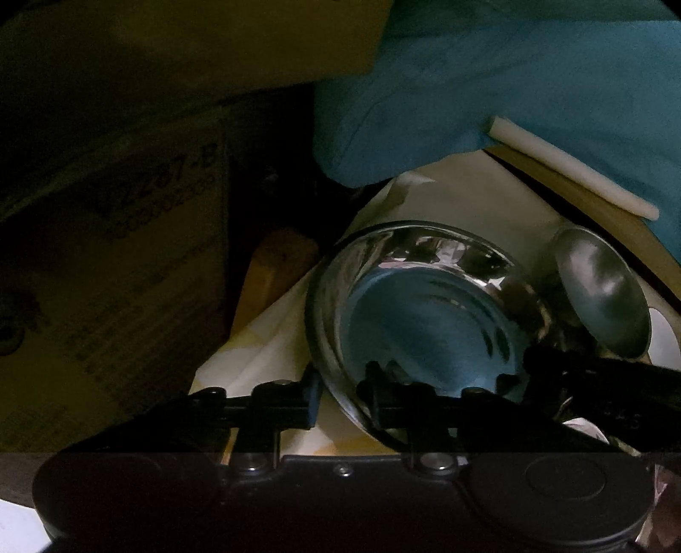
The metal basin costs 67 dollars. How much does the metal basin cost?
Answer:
The metal basin costs 67 dollars.
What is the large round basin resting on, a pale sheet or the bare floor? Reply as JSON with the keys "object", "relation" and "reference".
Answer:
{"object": "large round basin", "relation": "on", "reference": "pale sheet"}
Distance of the spot at pixel (559, 71) from the lens, in metres? Roughly is fine.
Answer:
0.17
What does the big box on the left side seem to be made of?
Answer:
It seems to be made of brown cardboard.
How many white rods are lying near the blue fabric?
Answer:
Just one
